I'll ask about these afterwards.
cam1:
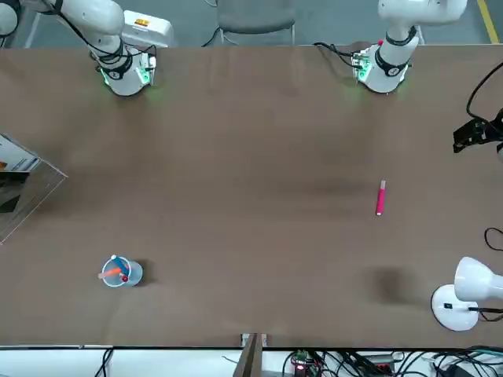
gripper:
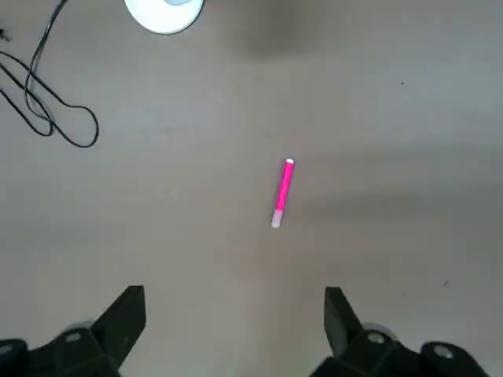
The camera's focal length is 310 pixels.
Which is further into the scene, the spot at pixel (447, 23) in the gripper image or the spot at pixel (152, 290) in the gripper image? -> spot at pixel (152, 290) in the gripper image
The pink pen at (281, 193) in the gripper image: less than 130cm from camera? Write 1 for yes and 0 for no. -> 1
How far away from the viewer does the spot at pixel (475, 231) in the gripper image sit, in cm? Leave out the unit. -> 57.6
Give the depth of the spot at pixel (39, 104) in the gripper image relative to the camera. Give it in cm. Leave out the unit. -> 56.2
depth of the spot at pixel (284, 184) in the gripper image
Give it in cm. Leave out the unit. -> 56.1
